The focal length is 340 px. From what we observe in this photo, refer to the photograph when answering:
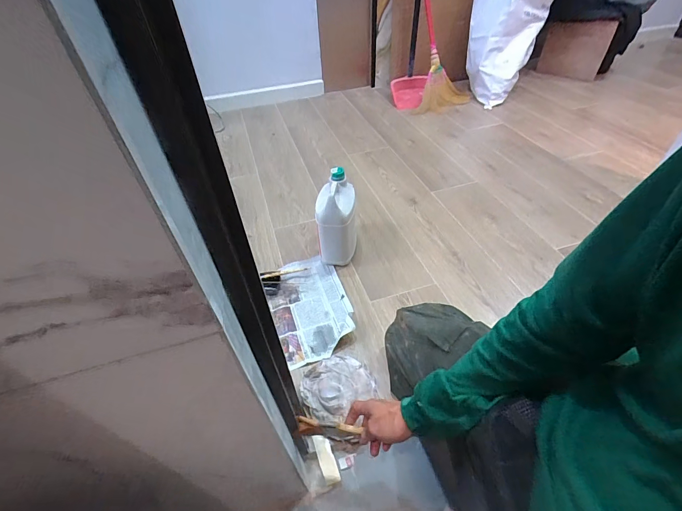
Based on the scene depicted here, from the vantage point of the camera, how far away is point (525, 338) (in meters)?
0.41

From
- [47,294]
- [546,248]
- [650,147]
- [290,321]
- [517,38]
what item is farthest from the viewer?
[517,38]

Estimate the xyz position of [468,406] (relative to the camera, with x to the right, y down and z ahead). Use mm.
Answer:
(164, 195, 437)

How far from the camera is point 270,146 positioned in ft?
5.71

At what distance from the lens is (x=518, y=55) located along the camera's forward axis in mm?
2060

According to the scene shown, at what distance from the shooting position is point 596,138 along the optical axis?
1.64 metres

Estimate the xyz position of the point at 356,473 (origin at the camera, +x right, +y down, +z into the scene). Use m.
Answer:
(0.032, 0.439, 0.682)

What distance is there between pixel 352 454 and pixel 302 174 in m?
1.13

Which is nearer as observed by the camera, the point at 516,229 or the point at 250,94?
the point at 516,229

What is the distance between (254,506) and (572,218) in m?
1.28

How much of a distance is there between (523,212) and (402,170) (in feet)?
1.74

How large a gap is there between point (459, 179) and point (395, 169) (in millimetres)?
279

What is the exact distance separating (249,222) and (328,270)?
37.0 cm

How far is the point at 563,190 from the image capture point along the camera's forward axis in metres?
1.32

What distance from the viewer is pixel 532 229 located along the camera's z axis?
46.10 inches

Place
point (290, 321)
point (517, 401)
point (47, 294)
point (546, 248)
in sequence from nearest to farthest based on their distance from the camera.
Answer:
point (47, 294)
point (517, 401)
point (290, 321)
point (546, 248)

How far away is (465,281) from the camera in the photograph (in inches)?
39.59

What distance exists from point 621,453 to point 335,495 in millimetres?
536

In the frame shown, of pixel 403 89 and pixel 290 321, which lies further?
pixel 403 89

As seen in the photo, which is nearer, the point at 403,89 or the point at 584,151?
the point at 584,151

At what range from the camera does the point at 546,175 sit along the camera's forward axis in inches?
54.76

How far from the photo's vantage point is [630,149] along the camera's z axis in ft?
5.08

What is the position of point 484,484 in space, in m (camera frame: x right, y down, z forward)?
(0.175, 0.280, 0.414)
